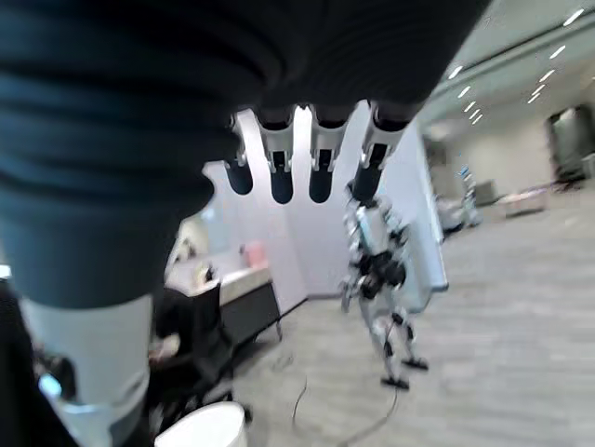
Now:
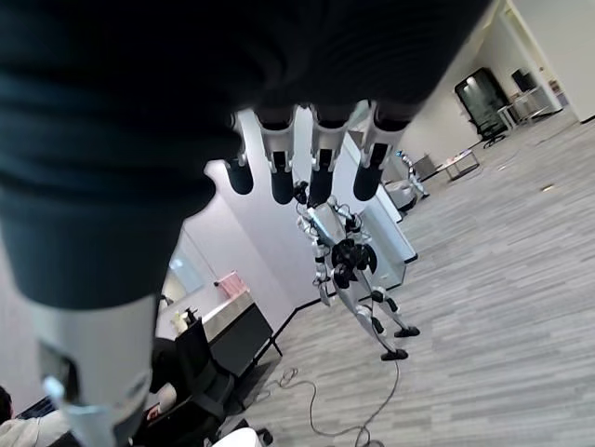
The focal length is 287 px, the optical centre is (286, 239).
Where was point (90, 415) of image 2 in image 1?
on the gripper
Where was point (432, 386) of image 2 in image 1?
[428, 426]
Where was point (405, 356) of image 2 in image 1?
[407, 387]
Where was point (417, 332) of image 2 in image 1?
[426, 367]
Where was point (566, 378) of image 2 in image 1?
out of view
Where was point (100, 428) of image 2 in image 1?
on the gripper
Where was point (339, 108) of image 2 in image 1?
on the gripper
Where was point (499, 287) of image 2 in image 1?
[530, 351]
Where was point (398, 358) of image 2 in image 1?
[398, 387]
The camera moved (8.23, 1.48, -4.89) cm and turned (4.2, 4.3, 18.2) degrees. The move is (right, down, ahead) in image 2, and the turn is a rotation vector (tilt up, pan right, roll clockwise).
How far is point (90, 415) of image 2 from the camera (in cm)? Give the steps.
In image 1: it moves with the camera, so can't triangulate
Depth ≈ 8.8 cm
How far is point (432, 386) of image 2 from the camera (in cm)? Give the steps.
In image 1: (428, 426)
Lens distortion: small
Without the rotation = (428, 426) rotated by (-4.2, -4.3, -18.2) degrees = (462, 397)
Shift in x = 462 - 432 = 30 px
Pixels from centre = 462 - 286 = 176 px
Depth = (focal length × move right - pixels from centre × move ahead) / shift = (287 × 8.23 - 176 × (-4.89)) / 30 = (2362.01 - (-860.64)) / 30 = 3222.65 / 30 = 107.4 cm
